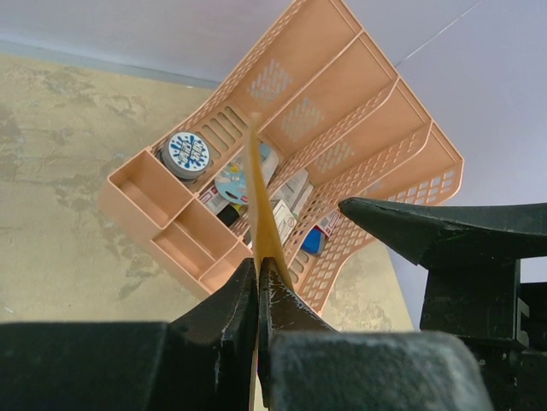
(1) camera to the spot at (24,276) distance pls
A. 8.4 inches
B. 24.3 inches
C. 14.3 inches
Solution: C
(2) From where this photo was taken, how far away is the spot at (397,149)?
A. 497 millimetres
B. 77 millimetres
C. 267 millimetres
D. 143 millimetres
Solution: A
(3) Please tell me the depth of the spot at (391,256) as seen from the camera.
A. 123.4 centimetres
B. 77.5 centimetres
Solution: B
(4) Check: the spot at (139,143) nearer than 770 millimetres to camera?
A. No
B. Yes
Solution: B
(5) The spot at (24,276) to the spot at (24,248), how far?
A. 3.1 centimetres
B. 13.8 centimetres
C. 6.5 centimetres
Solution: A
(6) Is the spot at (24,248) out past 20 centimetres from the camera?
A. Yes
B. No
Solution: A
